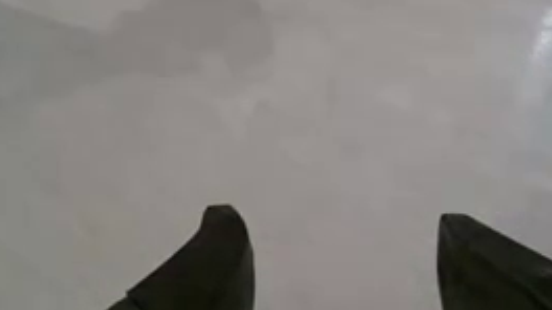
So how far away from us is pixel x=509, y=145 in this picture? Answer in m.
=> Around 0.174m
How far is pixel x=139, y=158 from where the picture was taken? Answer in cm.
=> Around 25.0cm
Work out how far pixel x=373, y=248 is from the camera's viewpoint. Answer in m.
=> Around 0.195m
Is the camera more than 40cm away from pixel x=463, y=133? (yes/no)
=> No
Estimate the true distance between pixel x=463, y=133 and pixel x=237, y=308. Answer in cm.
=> Around 11.5cm
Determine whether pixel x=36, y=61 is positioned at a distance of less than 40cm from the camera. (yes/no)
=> Yes
